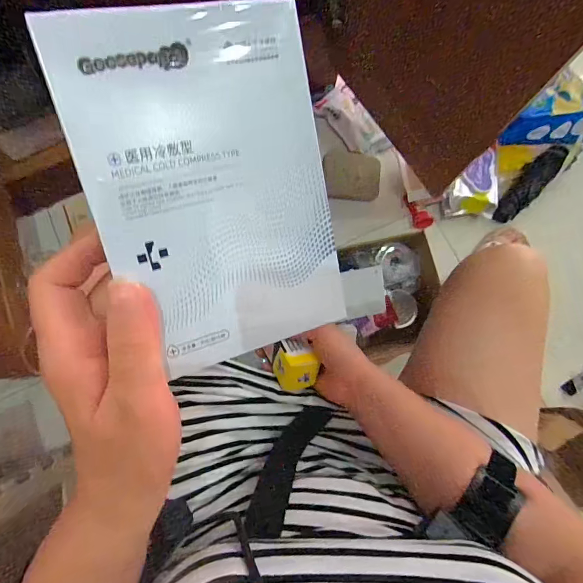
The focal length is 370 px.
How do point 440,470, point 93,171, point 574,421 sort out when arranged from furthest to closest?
point 574,421
point 440,470
point 93,171

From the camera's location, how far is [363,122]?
873mm

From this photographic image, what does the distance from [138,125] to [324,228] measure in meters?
0.103

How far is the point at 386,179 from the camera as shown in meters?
0.911

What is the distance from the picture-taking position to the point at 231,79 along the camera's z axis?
17.3 cm

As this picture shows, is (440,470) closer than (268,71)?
No

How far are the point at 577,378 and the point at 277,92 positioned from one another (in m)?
0.912

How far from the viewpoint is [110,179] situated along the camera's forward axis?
156mm

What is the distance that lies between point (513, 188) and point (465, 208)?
0.464ft

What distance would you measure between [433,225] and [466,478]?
0.655 meters

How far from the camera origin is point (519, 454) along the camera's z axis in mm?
368

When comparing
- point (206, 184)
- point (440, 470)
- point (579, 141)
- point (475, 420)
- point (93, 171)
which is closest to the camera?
point (93, 171)

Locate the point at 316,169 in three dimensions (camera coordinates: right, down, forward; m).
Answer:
(0.013, -0.064, 0.194)

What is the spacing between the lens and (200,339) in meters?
0.189

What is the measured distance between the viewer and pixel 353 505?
0.331 metres

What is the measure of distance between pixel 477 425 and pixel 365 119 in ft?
2.396

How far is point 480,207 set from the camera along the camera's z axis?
2.726 feet

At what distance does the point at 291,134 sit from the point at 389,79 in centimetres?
65.9

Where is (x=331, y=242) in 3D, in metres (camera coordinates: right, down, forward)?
(0.021, -0.027, 0.207)

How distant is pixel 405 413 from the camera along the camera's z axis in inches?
14.56

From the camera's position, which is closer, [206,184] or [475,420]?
[206,184]

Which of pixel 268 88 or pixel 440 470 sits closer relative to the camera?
pixel 268 88

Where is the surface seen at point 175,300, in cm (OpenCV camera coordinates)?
(-5.7, 0.4, 17.8)
